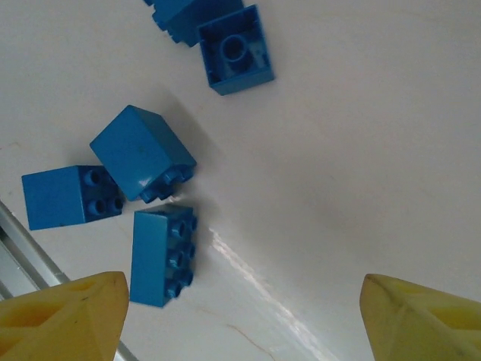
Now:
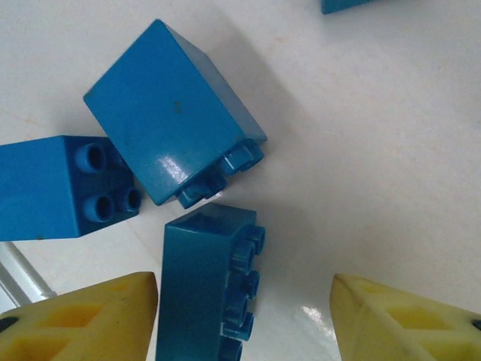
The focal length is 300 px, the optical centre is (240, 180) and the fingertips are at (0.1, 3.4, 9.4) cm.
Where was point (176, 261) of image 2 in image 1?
[141, 232]
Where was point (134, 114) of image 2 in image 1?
[117, 153]
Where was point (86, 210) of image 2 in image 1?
[90, 208]
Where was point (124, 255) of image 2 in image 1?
[111, 239]
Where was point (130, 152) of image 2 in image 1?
[115, 173]
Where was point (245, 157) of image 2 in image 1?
[176, 175]
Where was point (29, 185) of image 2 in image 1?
[57, 194]
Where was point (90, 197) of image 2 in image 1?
[92, 200]
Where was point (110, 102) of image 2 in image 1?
[104, 147]
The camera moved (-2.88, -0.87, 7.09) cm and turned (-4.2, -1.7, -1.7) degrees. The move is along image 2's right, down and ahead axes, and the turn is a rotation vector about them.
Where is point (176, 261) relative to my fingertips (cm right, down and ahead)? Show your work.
Same point in image 1: (141, 232)
Lens distortion: small
Corrected for the turn = (141, 232) rotated by (4.2, 1.7, 1.7) degrees = (151, 206)
Shift in y = 206 - 261 = -55 px
Pixels from centre = 206 - 180 = 26 px
Depth = (focal length * move down - pixels from centre * move ahead) / shift = (300 * (-0.87) - 26 * 7.09) / (-55) = (-261 - 184.34) / (-55) = -445.34 / (-55) = 8.1 cm
Right of the camera = (x - centre x) * depth / focal length = (176 - 240) * 8.1 / 300 = -1.7 cm
Down from the camera = (y - centre y) * depth / focal length = (261 - 180) * 8.1 / 300 = 2.2 cm
Offset = (right, down, depth) - fingertips = (-1.7, 2.2, 8.1) - (0.1, 3.4, 9.4) = (-1.8, -1.2, -1.3) cm
Between the fingers? maybe
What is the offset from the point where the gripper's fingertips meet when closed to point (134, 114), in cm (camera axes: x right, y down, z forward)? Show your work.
Same point in image 1: (117, 153)
Lens distortion: small
Corrected for the turn = (117, 153) rotated by (4.2, 1.7, 1.7) degrees = (127, 128)
Shift in y = 128 - 114 = 14 px
Pixels from centre = 128 - 180 = -52 px
Depth = (focal length * move down - pixels from centre * move ahead) / shift = (300 * (-0.87) - (-52) * 7.09) / 14 = (-261 - (-368.68)) / 14 = 107.68 / 14 = 7.7 cm
Right of the camera = (x - centre x) * depth / focal length = (134 - 240) * 7.7 / 300 = -2.7 cm
Down from the camera = (y - centre y) * depth / focal length = (114 - 180) * 7.7 / 300 = -1.7 cm
Offset = (right, down, depth) - fingertips = (-2.7, -1.7, 7.7) - (0.1, 3.4, 9.4) = (-2.8, -5.1, -1.7) cm
Between the fingers? no
